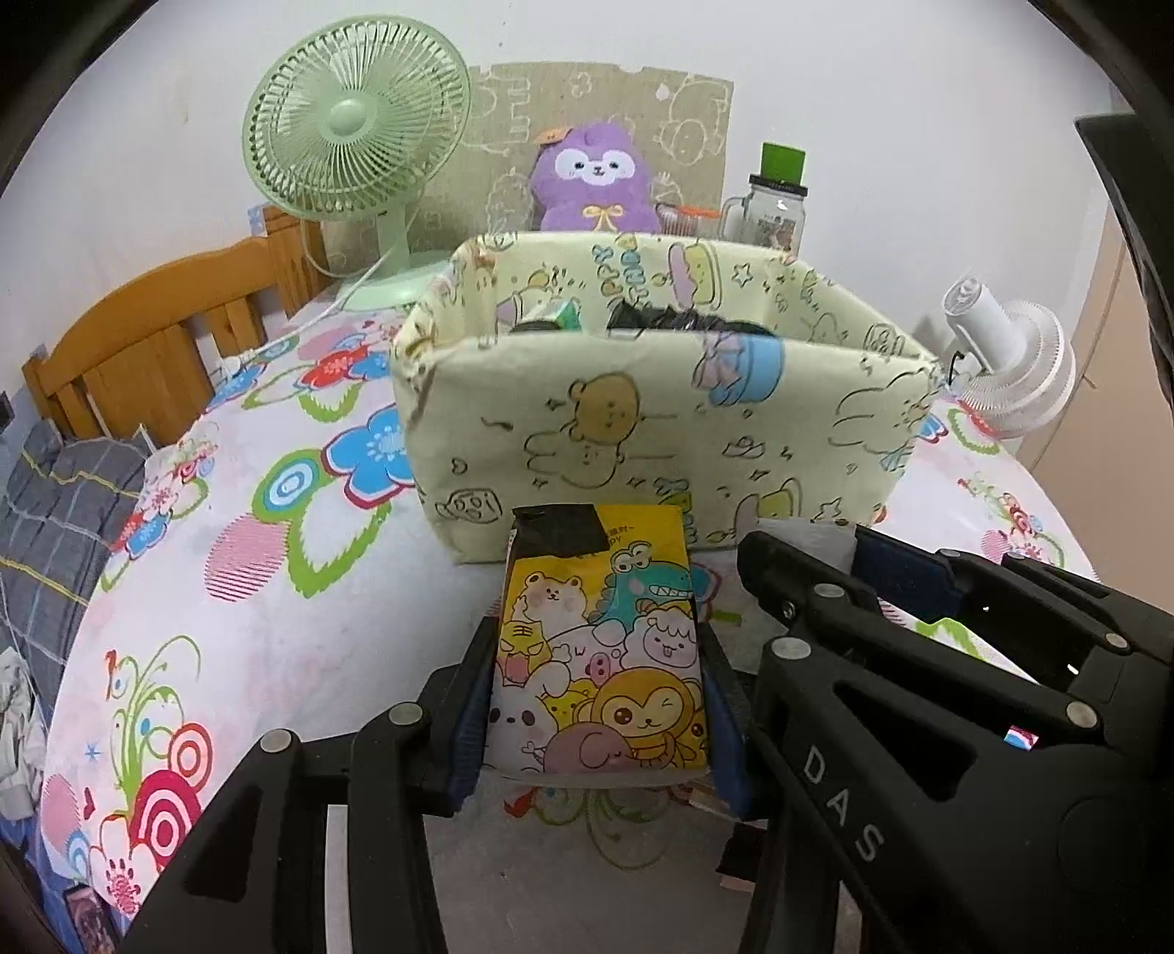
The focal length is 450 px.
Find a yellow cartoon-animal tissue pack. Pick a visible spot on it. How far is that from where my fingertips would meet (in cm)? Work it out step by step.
Where the fingertips would meet: pixel (591, 630), depth ≈ 13.1 cm
Yellow cartoon-animal tissue pack: pixel (599, 661), depth ≈ 9.7 cm
Ahead = object depth − fingertip depth = 9.7 − 13.1 = -3.4 cm
Right of the fingertips ≈ 0.2 cm
Down from the fingertips ≈ -0.2 cm
Total distance = √(ahead² + right² + down²) = √((-3.4)² + 0.2² + (-0.2)²) = 3.4 cm
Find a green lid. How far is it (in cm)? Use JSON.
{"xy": [783, 164], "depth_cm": 36.2}
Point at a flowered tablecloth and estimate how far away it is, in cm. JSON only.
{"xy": [257, 588], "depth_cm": 16.7}
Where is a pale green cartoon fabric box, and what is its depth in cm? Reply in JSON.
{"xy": [661, 441], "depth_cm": 13.3}
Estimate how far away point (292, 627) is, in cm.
15.5
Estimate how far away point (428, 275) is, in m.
0.409
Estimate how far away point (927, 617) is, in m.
0.100
